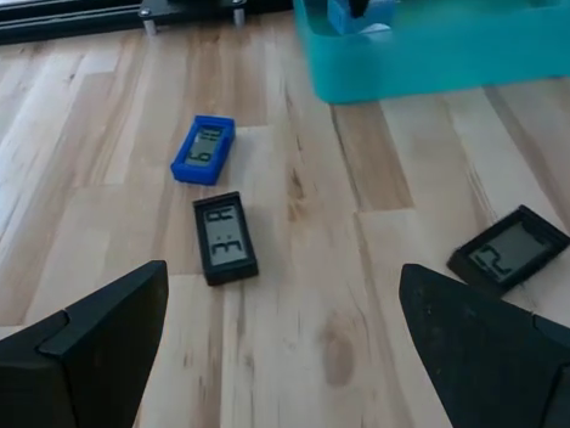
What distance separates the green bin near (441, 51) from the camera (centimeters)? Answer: 32.1cm
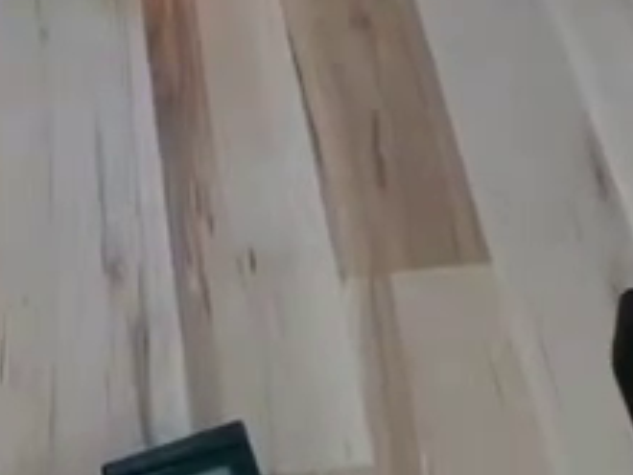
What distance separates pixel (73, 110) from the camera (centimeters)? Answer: 26.7cm
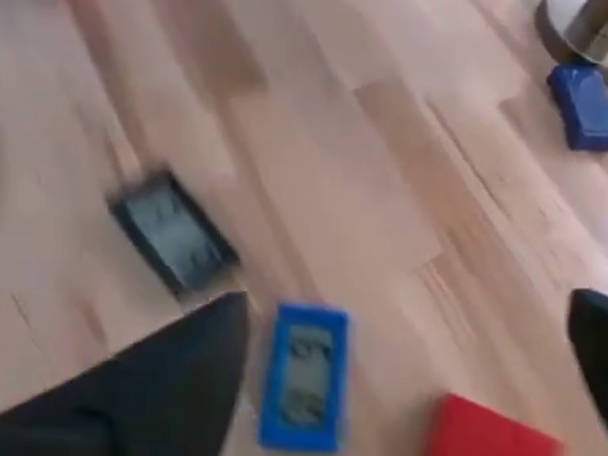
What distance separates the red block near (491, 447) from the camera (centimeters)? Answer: 22.4cm
